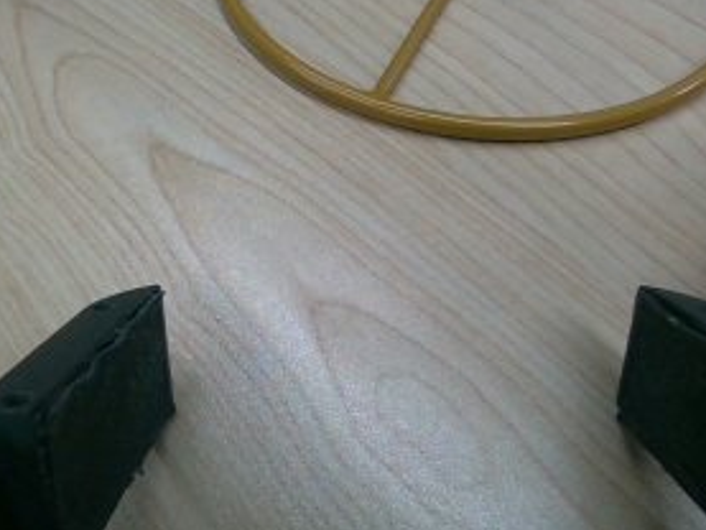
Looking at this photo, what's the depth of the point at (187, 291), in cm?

11.1 cm

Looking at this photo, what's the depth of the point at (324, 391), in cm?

10.1 cm

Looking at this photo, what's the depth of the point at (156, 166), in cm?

12.8 cm

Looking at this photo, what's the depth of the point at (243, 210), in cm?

12.1 cm

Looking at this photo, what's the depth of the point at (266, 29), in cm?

15.2 cm

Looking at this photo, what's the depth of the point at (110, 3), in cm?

15.8 cm

